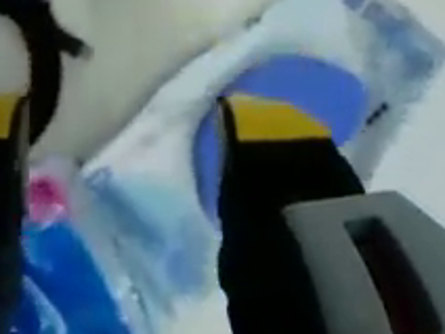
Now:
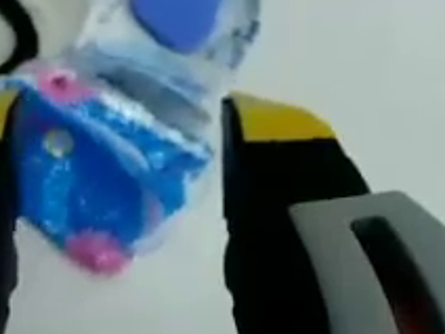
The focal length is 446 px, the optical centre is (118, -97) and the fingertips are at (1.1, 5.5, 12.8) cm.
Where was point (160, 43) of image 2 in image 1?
[199, 200]
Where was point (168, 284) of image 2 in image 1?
out of view
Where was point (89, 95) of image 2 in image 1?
[69, 228]
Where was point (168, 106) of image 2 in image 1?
[159, 292]
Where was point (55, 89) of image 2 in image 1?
[39, 193]
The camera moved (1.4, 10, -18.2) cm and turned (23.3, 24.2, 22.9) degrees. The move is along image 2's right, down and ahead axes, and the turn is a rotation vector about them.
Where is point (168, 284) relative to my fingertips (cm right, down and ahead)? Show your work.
Match in image 1: out of view, so can't triangulate
Estimated depth: about 18.1 cm
Right of the camera: about 2.8 cm
Down from the camera: about 21.5 cm
Offset = (right, down, depth) - fingertips = (2.8, 21.5, 18.1) - (1.1, 5.5, 12.8) = (1.7, 16.0, 5.3) cm
Is that point where the fingertips would close? no
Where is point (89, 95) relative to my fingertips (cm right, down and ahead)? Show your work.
Match in image 1: (69, 228)
Lens distortion: too large to triangulate
Estimated depth: about 27.5 cm
Right of the camera: about -1.9 cm
Down from the camera: about 12.7 cm
Offset = (right, down, depth) - fingertips = (-1.9, 12.7, 27.5) - (1.1, 5.5, 12.8) = (-3.0, 7.2, 14.7) cm
Is that point where the fingertips would close? no
